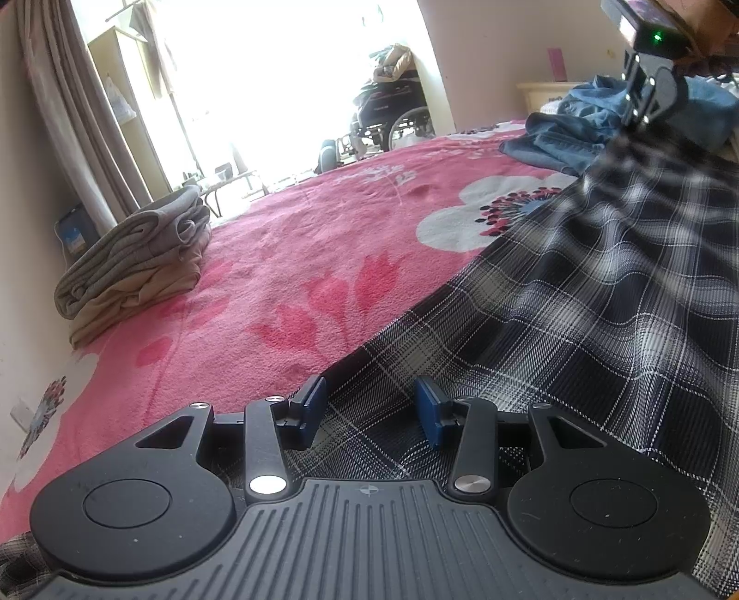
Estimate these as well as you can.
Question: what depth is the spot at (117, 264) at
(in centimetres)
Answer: 34.8

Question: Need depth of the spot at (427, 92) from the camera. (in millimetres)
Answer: 1588

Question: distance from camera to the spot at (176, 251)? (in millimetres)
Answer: 368

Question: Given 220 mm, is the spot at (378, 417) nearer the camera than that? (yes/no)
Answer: yes

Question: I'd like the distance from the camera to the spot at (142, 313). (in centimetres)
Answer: 35.5

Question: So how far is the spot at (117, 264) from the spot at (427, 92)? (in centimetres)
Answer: 175.7

